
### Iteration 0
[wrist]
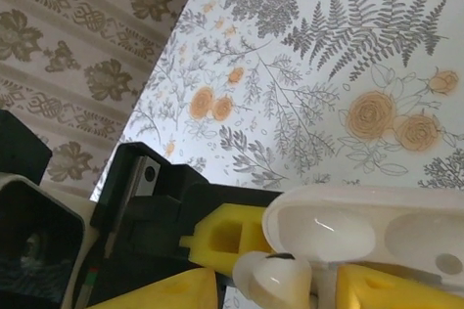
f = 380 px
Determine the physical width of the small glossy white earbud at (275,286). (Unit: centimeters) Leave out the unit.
1.5
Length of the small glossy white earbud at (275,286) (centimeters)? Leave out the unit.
2.3

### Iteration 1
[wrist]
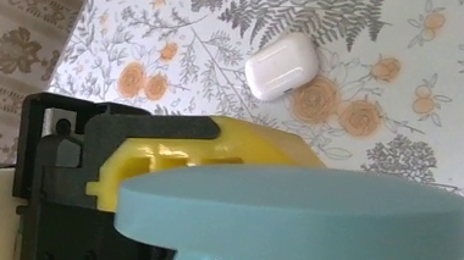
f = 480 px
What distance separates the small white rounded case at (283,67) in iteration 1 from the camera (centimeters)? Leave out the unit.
37.9
